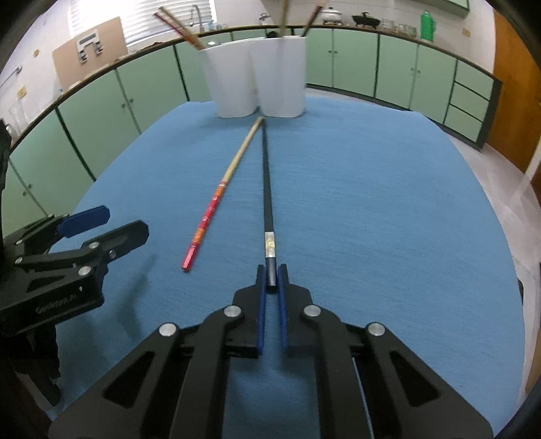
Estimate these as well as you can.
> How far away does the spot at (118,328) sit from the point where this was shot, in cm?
From where the picture was taken, the spot at (118,328) is about 10.8 cm away.
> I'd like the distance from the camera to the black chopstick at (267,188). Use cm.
Seen from the camera, the black chopstick at (267,188) lies at a depth of 17.2 cm.
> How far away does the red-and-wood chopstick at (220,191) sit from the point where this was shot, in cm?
From where the picture was taken, the red-and-wood chopstick at (220,191) is about 18.0 cm away.
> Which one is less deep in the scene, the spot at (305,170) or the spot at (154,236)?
Of the spot at (305,170) and the spot at (154,236), the shallower in depth is the spot at (154,236).
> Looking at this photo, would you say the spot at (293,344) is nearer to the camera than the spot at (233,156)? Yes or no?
yes
